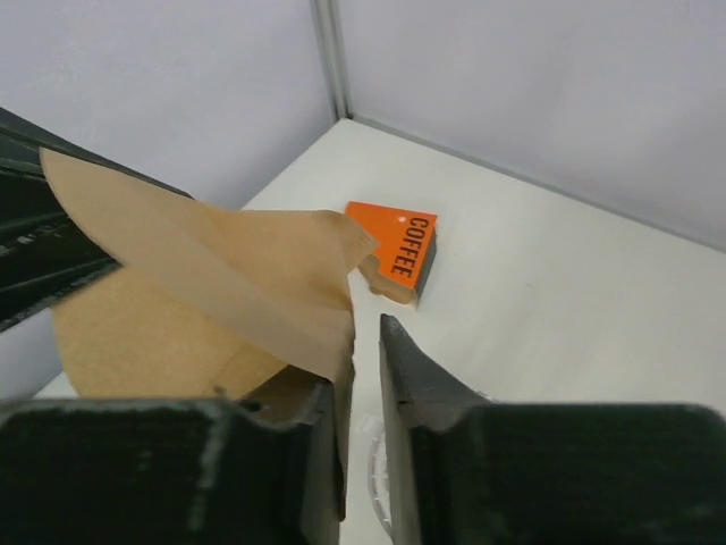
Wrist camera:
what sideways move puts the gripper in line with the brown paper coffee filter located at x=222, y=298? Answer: Left: 0.037 meters
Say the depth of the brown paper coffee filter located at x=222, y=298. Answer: 0.117 meters
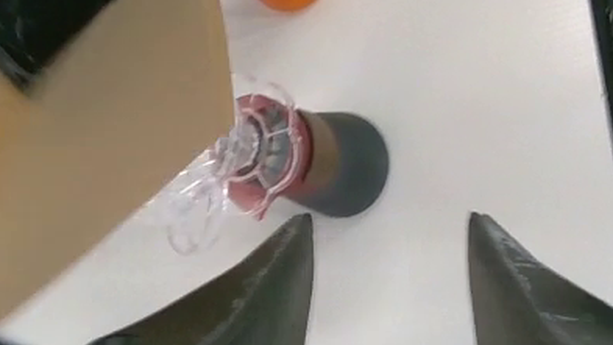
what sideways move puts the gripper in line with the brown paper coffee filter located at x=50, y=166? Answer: Left: 0.084 meters
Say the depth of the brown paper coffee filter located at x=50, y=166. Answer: 0.151 meters
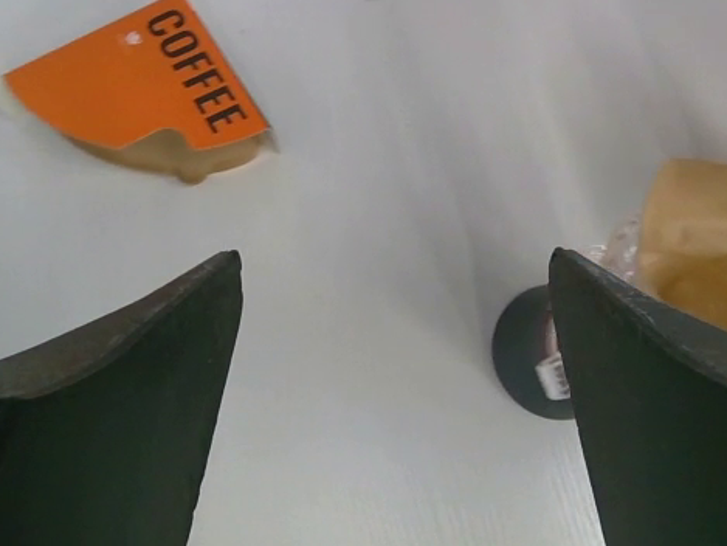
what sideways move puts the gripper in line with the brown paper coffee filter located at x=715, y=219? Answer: Right: 0.124 meters
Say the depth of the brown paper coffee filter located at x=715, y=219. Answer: 0.234 meters
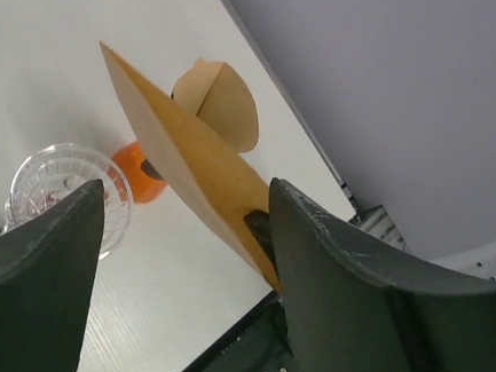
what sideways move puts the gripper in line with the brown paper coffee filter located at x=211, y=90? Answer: Right: 0.027 meters
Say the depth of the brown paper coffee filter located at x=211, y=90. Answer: 0.532 meters
